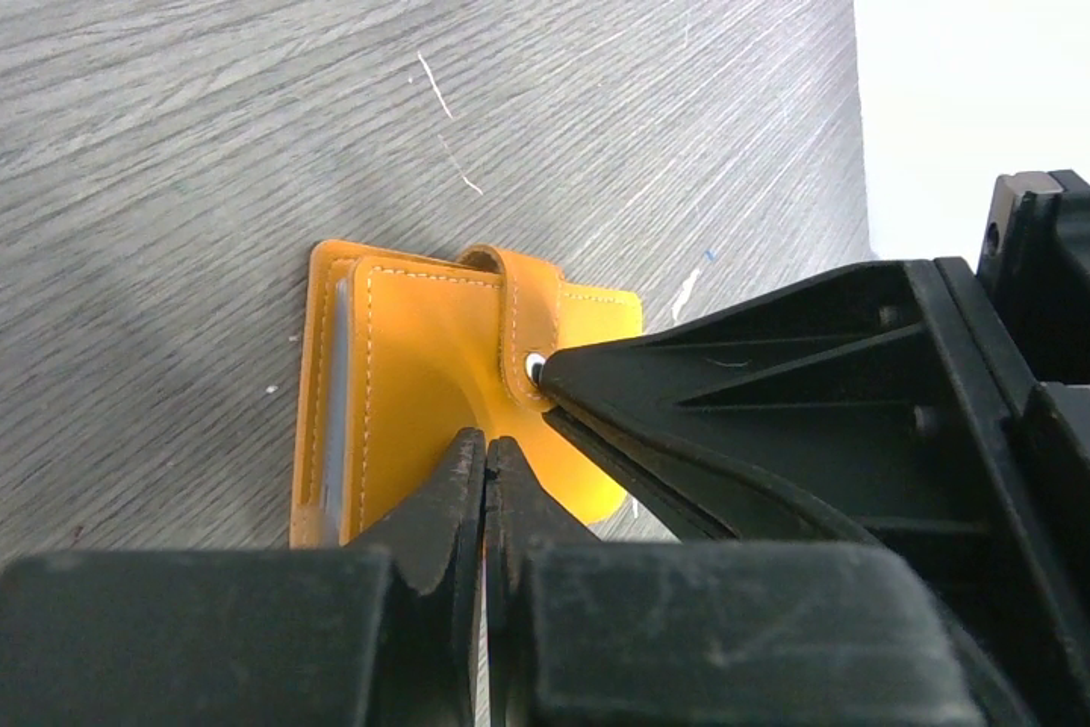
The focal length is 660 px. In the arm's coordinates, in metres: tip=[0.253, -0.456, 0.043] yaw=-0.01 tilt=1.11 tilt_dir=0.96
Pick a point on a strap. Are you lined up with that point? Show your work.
Strap: at (533, 279)
Spot straight below the gripper: (481, 446)
Error right in the picture ≈ 0.017 m
Error up in the picture ≈ 0.039 m
Picture right, in the arm's axes = (cos(yaw), sin(yaw)) = (cos(-0.01), sin(-0.01)) = (1.000, -0.010)
Picture up, in the arm's axes = (-sin(yaw), cos(yaw)) = (0.010, 1.000)
Move = error right · picture right + error up · picture up = 0.017 · (1.000, -0.010) + 0.039 · (0.010, 1.000) = (0.017, 0.039) m
Target = tip + move = (0.253, -0.456) + (0.017, 0.039) = (0.270, -0.417) m
Length of the move = √(0.017² + 0.039²) = 0.043 m
Lined up (within 0.02 m)? 0.043 ≥ 0.02, so no
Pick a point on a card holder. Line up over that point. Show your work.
Card holder: at (432, 332)
Spot straight below the gripper: (481, 446)
Error right in the picture ≈ -0.013 m
Error up in the picture ≈ 0.026 m
Picture right, in the arm's axes = (cos(yaw), sin(yaw)) = (cos(-0.01), sin(-0.01)) = (1.000, -0.010)
Picture up, in the arm's axes = (-sin(yaw), cos(yaw)) = (0.010, 1.000)
Move = error right · picture right + error up · picture up = -0.013 · (1.000, -0.010) + 0.026 · (0.010, 1.000) = (-0.013, 0.026) m
Target = tip + move = (0.253, -0.456) + (-0.013, 0.026) = (0.240, -0.430) m
Length of the move = √((-0.013)² + 0.026²) = 0.029 m
Lined up already (within 0.02 m)? 0.029 ≥ 0.02, so no
